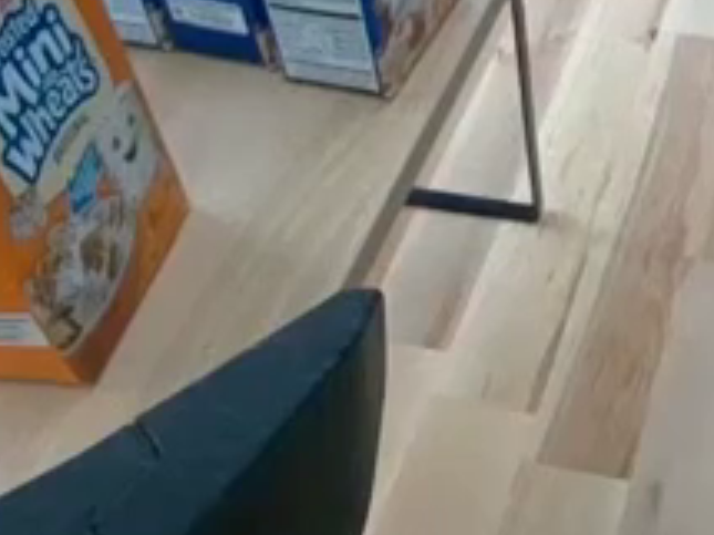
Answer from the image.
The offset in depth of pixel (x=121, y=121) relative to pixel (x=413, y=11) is -6.0 centimetres.
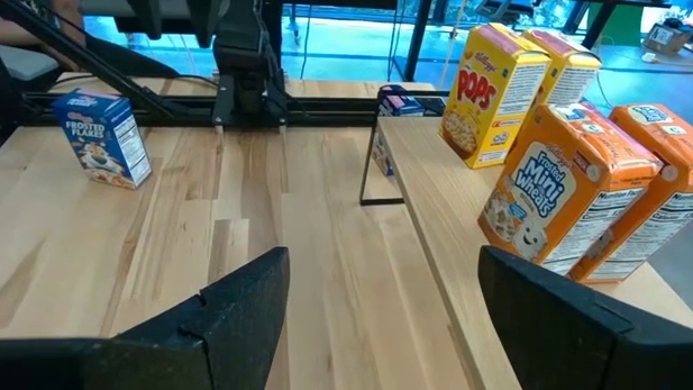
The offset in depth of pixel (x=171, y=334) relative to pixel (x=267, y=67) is -52.9 centimetres.
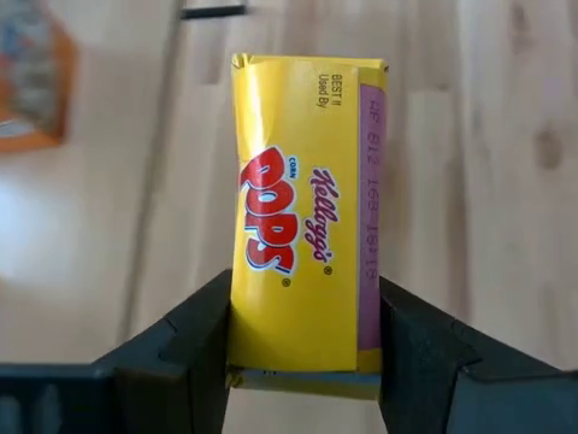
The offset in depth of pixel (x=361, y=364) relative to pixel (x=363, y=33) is -30.3 centimetres.
